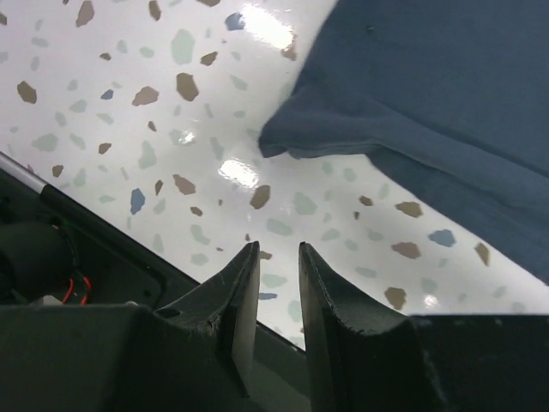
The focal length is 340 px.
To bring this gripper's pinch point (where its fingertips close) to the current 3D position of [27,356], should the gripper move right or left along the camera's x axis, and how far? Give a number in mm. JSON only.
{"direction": "left", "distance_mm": 22}

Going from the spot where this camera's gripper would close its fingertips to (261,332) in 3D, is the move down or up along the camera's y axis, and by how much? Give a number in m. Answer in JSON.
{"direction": "down", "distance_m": 0.082}

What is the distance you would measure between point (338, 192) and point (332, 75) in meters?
0.082

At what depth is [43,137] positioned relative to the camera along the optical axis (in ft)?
0.900

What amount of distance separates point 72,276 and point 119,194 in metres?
0.081

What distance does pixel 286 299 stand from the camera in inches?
10.65

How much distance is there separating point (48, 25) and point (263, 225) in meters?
0.224

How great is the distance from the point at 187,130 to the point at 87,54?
9.6 cm

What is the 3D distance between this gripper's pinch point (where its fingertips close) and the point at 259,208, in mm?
112

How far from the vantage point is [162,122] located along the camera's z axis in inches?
10.11

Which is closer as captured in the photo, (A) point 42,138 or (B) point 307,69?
(B) point 307,69

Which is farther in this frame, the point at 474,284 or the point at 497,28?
the point at 474,284

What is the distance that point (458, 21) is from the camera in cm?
21.4

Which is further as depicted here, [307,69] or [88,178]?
[88,178]

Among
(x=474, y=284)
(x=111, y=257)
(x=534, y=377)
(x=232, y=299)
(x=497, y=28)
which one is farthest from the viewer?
(x=111, y=257)

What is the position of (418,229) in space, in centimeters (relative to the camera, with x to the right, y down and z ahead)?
(9.9, 1.3, 24.5)

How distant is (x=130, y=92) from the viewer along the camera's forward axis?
256 mm

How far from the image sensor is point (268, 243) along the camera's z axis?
264 millimetres

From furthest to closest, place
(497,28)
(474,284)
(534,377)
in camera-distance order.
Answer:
1. (474,284)
2. (497,28)
3. (534,377)

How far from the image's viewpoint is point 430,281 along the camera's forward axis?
251mm

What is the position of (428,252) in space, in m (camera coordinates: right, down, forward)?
(0.108, 0.030, 0.247)

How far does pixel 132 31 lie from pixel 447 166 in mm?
241

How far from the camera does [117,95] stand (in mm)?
258

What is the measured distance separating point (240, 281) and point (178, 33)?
21.6 centimetres

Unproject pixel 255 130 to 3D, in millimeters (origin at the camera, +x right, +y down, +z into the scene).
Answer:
(-19, -59, 248)

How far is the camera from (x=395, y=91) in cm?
22.8

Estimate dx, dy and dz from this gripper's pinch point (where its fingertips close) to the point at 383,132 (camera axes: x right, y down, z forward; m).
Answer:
(0.063, -0.065, 0.054)
